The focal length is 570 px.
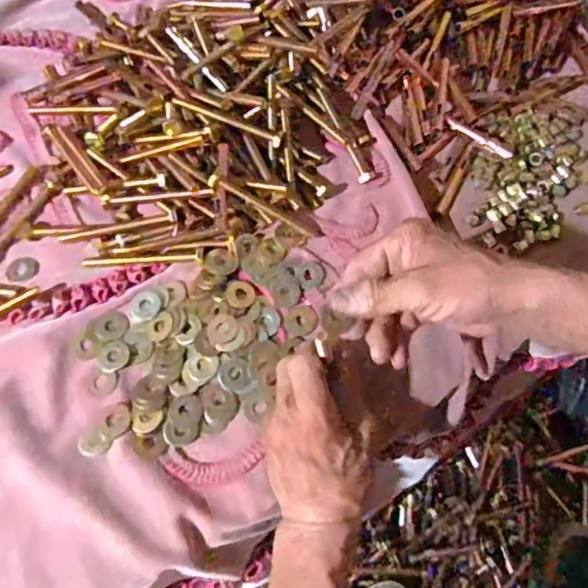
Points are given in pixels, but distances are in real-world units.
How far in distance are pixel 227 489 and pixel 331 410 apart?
0.364ft

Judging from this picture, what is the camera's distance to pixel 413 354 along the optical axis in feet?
1.635

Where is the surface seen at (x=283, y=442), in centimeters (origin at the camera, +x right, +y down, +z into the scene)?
(-0.5, 10.1, 42.4)

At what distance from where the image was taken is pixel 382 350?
0.394m

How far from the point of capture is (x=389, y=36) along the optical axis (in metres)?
0.540

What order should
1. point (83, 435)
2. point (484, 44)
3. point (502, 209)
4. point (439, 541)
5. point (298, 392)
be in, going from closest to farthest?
point (298, 392), point (83, 435), point (502, 209), point (484, 44), point (439, 541)

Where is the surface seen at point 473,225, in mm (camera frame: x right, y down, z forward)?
(171, -65, 521)

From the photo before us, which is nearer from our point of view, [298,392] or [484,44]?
[298,392]

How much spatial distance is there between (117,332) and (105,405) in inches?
2.29

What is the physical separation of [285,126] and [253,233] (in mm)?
106

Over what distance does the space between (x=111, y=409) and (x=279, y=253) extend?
0.598 feet

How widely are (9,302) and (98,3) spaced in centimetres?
35.8

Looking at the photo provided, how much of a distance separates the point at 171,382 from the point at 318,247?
16.7 centimetres

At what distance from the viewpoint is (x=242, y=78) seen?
0.562 meters

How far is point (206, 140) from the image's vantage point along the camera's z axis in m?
0.508

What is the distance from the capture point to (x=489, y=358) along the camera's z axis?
1.603ft

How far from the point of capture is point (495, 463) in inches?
30.08

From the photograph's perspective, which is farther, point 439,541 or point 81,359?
point 439,541

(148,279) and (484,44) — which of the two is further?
(484,44)

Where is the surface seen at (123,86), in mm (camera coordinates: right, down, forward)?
(-175, -215, 579)

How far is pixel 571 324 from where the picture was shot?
1.163 ft

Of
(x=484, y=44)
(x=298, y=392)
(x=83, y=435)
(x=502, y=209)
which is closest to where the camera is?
(x=298, y=392)

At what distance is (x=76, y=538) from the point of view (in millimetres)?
465
